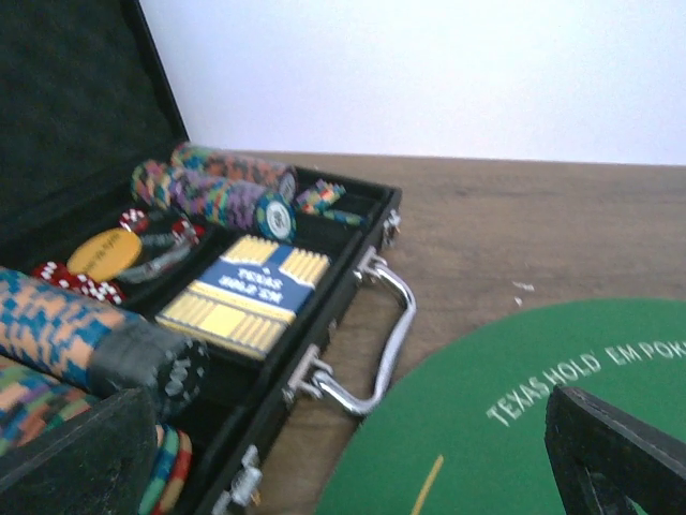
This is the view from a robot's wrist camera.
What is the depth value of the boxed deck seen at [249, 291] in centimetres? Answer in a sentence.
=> The range from the camera to the boxed deck seen at [249, 291] is 24.4 cm.
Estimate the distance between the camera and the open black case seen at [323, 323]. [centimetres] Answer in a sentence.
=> From the look of it, the open black case seen at [323, 323] is 21.8 cm from the camera.
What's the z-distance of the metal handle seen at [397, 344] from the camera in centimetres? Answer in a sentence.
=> In this image, the depth of the metal handle seen at [397, 344] is roughly 23.9 cm.
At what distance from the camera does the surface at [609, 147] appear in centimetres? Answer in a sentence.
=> Measured from the camera, the surface at [609, 147] is 50.5 cm away.
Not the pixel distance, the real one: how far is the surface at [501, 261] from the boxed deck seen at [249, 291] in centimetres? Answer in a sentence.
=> The vector from the surface at [501, 261] to the boxed deck seen at [249, 291] has a length of 19.7 cm.
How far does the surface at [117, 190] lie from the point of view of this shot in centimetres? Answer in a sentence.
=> The surface at [117, 190] is at a depth of 31.2 cm.
